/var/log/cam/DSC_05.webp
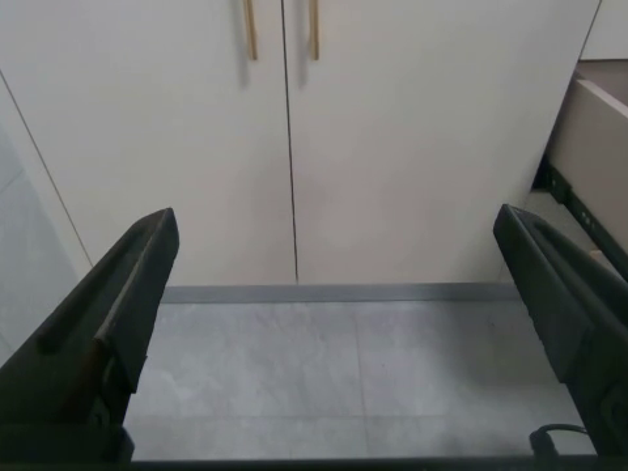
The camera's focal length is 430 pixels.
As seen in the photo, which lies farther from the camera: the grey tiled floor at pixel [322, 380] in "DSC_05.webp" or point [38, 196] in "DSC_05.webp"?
the grey tiled floor at pixel [322, 380] in "DSC_05.webp"
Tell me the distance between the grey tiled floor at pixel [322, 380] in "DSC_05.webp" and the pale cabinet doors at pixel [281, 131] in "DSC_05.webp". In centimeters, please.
49.6cm
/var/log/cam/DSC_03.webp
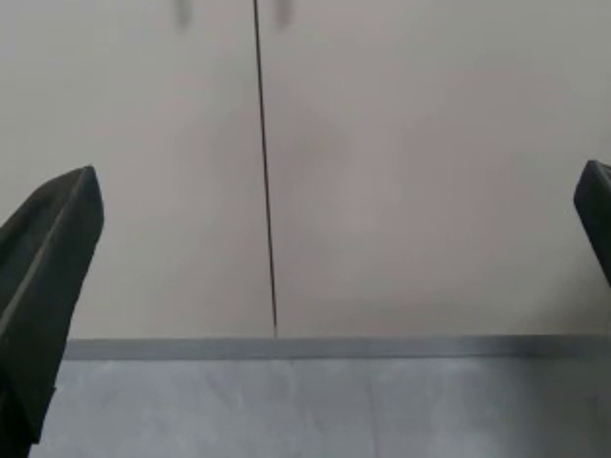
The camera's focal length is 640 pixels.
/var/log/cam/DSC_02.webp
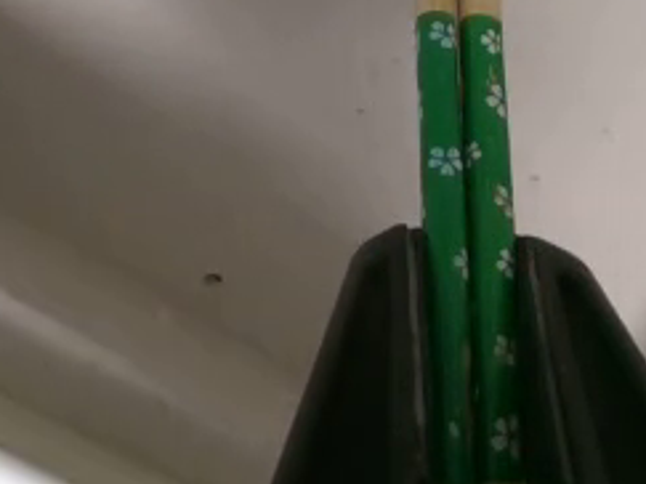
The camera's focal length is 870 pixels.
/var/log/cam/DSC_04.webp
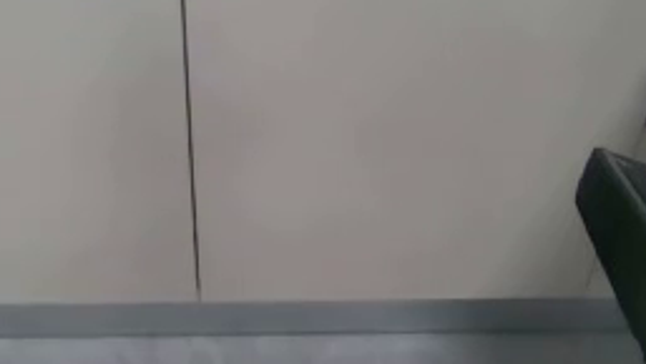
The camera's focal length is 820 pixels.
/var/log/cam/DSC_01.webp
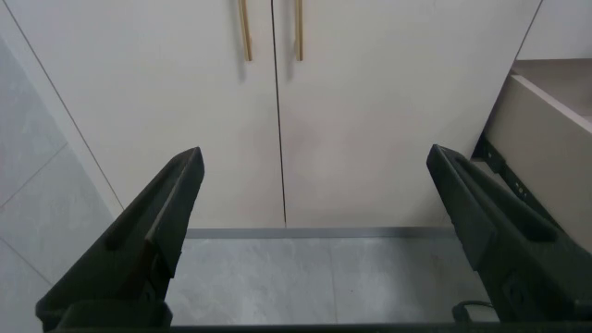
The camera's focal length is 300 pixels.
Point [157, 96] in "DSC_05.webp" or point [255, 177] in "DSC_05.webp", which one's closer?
point [157, 96] in "DSC_05.webp"
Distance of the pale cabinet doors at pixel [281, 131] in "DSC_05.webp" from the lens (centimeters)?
66.1cm
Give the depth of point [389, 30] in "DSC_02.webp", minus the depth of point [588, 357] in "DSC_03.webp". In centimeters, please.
-56.9cm
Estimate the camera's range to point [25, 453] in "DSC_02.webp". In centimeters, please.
16.5cm
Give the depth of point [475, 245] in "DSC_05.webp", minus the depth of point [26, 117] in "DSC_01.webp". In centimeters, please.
29.1cm
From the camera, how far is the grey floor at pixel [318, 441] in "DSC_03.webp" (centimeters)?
84.7cm
